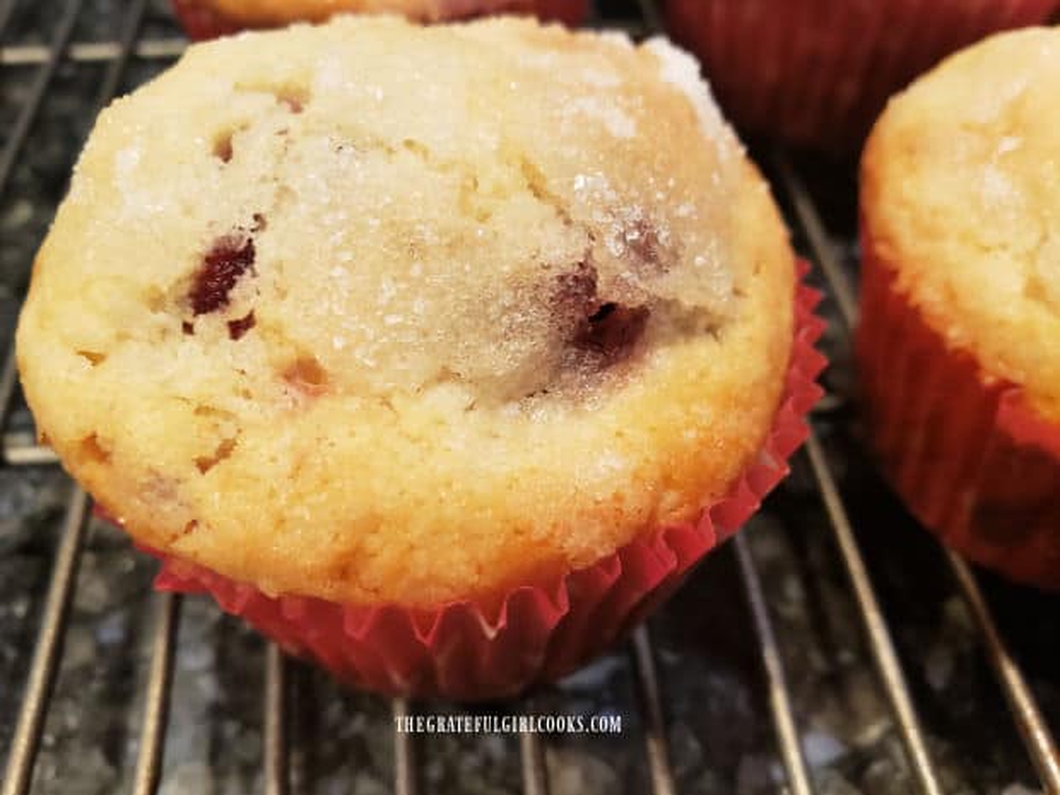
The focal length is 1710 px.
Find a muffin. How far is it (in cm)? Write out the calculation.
Pixel: (421, 339)
Edges: (24, 312), (818, 366)
Span in pixels = √((818 − 24)² + (366 − 312)²) = 796 px
Real span ≈ 7.1 cm
Depth = focal length × real span / span in pixels = 1710 × 7.1 / 796 = 15.3 cm
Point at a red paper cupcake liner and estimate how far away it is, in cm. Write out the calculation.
Pixel: (525, 612)
Edges: (294, 653), (802, 438)
Span in pixels = √((802 − 294)² + (653 − 438)²) = 552 px
Real span ≈ 5.0 cm
Depth = focal length × real span / span in pixels = 1710 × 5.0 / 552 = 15.5 cm
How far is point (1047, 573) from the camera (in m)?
0.175
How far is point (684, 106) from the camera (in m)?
0.169
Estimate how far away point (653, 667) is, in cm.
17.3
